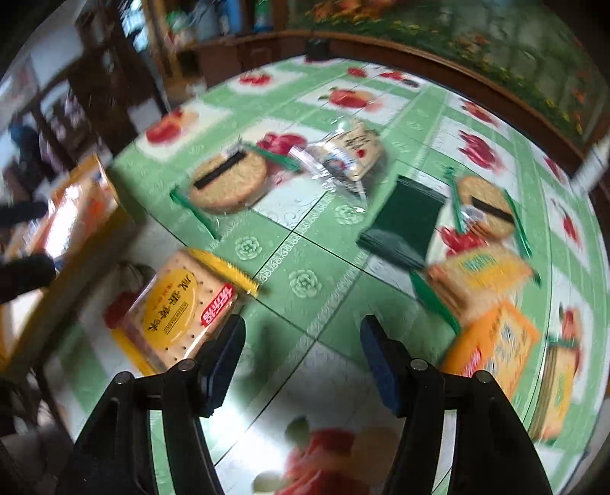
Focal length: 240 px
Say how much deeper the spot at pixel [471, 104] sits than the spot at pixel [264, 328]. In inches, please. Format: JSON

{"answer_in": 6.6}

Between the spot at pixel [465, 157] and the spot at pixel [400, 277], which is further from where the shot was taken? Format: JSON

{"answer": "spot at pixel [465, 157]"}

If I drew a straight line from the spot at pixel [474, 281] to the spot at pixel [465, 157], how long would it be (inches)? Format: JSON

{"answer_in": 7.8}

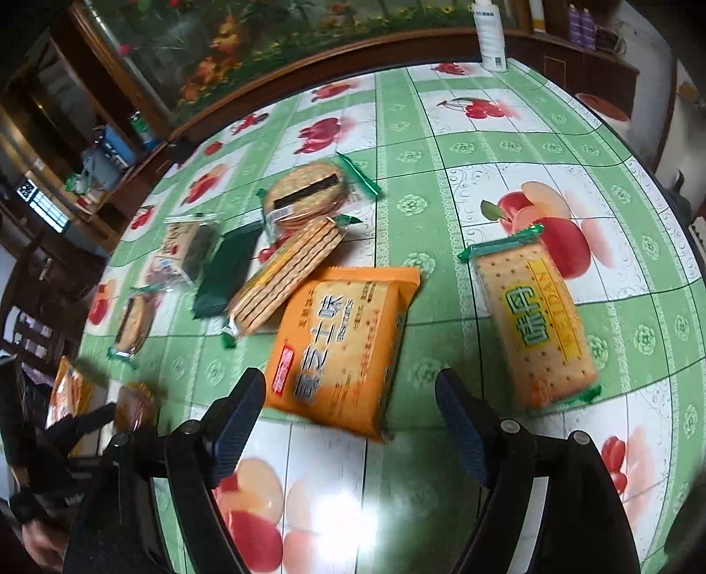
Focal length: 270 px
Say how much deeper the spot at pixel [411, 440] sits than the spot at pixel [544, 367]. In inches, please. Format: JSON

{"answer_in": 0.9}

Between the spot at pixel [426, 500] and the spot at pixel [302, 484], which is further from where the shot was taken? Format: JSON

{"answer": "spot at pixel [302, 484]"}

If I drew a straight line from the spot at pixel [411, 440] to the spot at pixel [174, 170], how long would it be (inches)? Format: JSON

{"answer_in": 27.0}

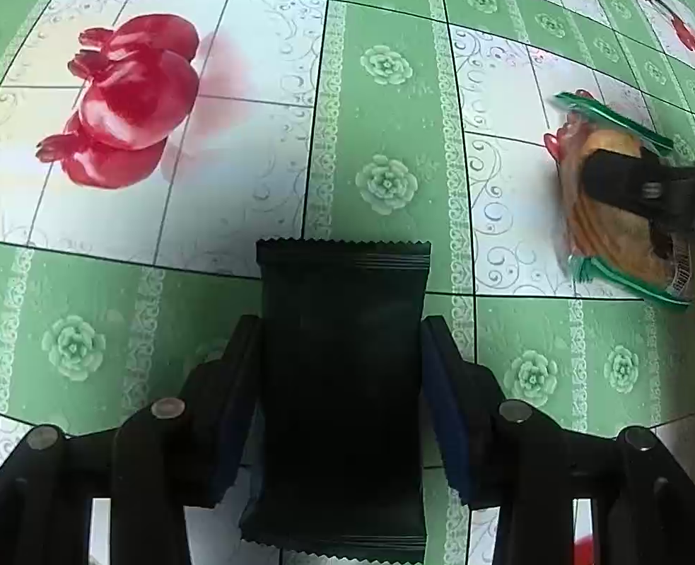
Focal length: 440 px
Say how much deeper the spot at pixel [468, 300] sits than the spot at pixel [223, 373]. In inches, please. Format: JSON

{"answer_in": 2.1}

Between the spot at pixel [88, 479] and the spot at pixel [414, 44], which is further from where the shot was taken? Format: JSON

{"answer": "spot at pixel [414, 44]"}

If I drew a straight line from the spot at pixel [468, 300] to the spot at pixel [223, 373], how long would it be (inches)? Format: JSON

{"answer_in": 3.4}

